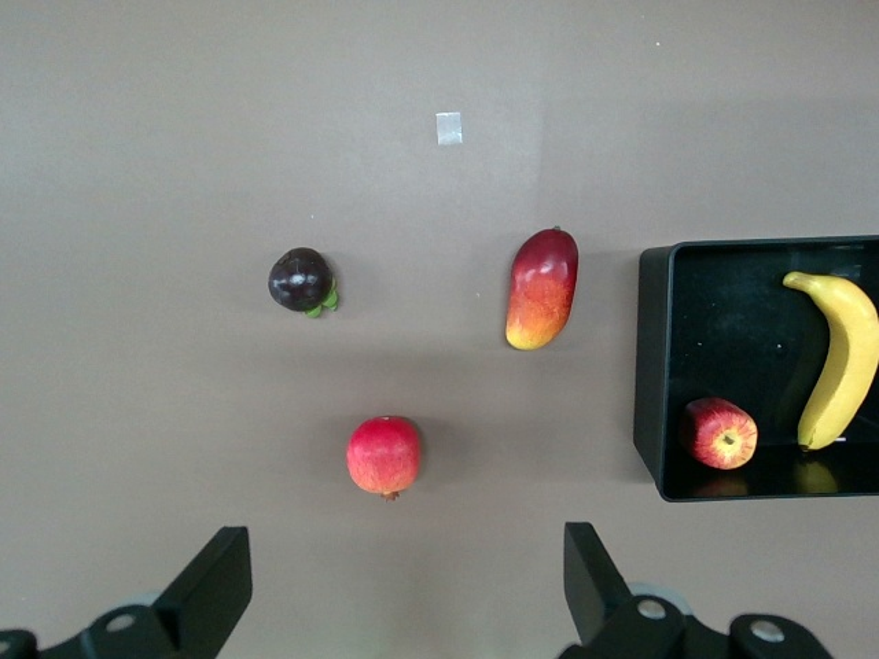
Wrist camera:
**Question:** In the image, which direction should the pomegranate be nudged to increase its distance from the long red-and-yellow mango-like fruit seen at [544, 264], left or right?
A: left
B: right
**Answer:** A

**Question:** If a bug swapped left and right in a detector, which object would it wrongly call the left one, the pomegranate or the long red-and-yellow mango-like fruit seen at [544, 264]?
A: the long red-and-yellow mango-like fruit
B: the pomegranate
**Answer:** A

**Question:** If the photo were flipped upside down, which of the long red-and-yellow mango-like fruit seen at [544, 264] or the pomegranate would end up nearer the bottom edge?
A: the long red-and-yellow mango-like fruit
B: the pomegranate
**Answer:** A

